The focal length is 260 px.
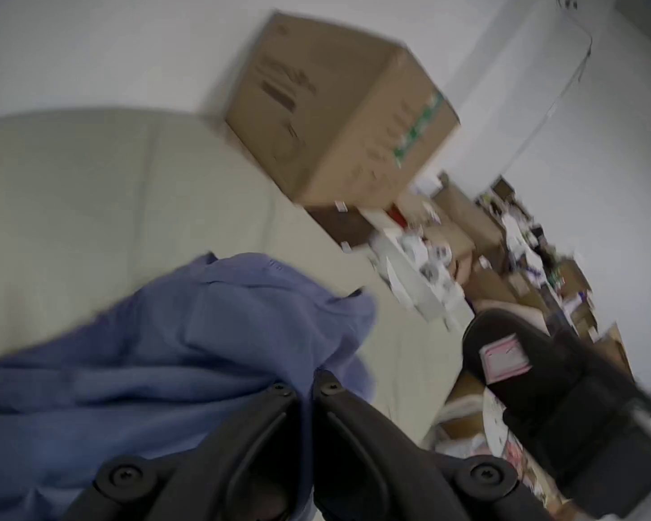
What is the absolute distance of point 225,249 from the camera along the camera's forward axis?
0.418 meters

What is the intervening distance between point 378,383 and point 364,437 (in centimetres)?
37.4

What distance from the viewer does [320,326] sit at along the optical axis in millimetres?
145

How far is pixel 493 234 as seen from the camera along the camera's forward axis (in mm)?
1315

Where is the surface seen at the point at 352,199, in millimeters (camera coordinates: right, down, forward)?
(90, -197, 817)

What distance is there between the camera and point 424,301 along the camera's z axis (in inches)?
24.26

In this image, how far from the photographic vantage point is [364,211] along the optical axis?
2.966 feet

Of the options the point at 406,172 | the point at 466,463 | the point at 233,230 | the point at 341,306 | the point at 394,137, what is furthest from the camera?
the point at 406,172

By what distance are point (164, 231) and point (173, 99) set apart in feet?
2.252

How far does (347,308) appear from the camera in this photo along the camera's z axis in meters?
0.158

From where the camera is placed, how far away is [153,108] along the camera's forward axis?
2.183 feet

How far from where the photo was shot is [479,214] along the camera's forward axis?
141.3 cm

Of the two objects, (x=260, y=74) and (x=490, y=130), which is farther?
(x=490, y=130)

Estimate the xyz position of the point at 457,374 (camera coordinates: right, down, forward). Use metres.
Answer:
(0.323, 0.270, 0.528)

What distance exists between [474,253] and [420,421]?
123.3cm

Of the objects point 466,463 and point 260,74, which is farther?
point 260,74

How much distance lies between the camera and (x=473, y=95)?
1.642 metres

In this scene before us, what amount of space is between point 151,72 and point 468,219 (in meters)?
1.642

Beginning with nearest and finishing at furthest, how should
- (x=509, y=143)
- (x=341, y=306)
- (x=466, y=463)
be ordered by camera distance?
(x=466, y=463) → (x=341, y=306) → (x=509, y=143)

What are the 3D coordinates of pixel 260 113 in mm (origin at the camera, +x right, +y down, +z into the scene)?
(-195, -467, 704)

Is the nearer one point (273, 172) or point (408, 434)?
point (408, 434)

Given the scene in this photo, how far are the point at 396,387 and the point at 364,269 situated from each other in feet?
0.961

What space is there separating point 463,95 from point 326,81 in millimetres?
1813
